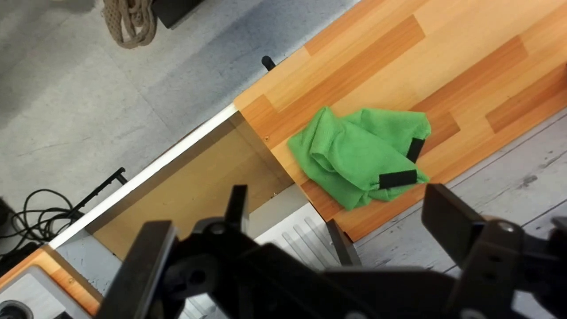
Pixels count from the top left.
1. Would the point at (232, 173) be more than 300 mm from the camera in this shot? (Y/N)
Y
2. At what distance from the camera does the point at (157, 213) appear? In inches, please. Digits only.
20.2
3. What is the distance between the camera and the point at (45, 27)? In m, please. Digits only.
0.876
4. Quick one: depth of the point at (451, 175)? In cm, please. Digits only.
40.5
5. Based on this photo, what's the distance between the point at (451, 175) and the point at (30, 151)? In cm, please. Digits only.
110.1
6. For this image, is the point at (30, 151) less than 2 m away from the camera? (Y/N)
Y
